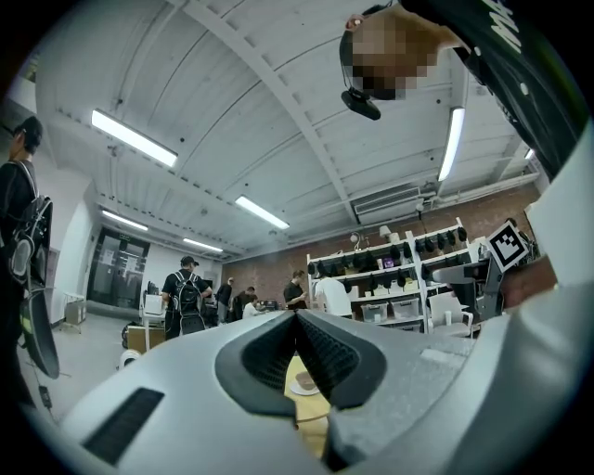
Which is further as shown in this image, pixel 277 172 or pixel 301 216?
pixel 301 216

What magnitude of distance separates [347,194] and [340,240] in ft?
4.138

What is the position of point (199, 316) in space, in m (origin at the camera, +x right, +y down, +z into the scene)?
(-1.261, 1.014, 1.483)

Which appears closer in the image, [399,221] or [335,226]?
[399,221]

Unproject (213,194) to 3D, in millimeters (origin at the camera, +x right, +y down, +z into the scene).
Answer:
(-1570, -860, 2377)

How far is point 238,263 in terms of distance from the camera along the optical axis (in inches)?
210.12

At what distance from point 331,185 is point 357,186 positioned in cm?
52.3

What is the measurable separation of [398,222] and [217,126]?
3.745 meters

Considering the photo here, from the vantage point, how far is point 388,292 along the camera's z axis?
2034 mm

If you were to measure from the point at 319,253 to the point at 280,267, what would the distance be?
129.9cm

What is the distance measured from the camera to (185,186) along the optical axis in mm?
1949

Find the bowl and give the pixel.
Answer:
[304,381]

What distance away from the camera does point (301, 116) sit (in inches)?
46.19

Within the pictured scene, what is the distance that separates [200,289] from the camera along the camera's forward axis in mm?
1653

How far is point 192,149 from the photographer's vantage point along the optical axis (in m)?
1.482

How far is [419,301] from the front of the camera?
72.09 inches

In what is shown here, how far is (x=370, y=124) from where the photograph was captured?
4.319 feet

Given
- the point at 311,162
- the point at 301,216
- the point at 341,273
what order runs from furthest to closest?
the point at 301,216 → the point at 341,273 → the point at 311,162
